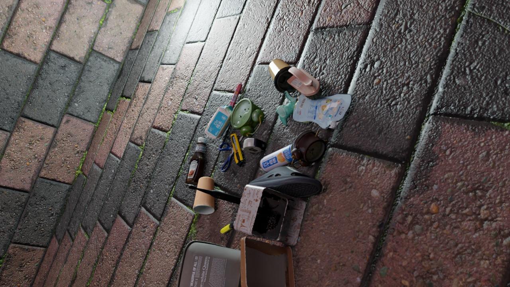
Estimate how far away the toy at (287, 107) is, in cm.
118.0
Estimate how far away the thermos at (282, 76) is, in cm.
122.4
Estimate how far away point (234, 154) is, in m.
1.357
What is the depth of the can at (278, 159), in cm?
112.0
